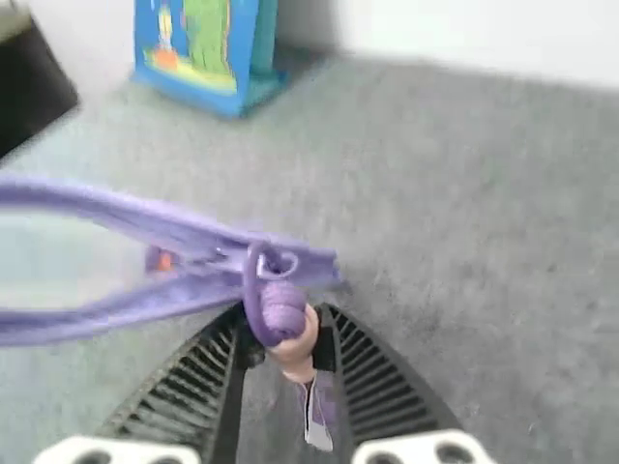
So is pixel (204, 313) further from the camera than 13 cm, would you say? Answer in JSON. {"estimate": true}
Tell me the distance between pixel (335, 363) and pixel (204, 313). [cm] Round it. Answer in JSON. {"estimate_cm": 22}
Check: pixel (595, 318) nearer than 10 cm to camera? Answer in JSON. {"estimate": false}
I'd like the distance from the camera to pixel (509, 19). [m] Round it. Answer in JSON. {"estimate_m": 0.38}
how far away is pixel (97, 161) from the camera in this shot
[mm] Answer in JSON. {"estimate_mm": 471}
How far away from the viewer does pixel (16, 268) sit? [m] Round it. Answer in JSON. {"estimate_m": 0.39}
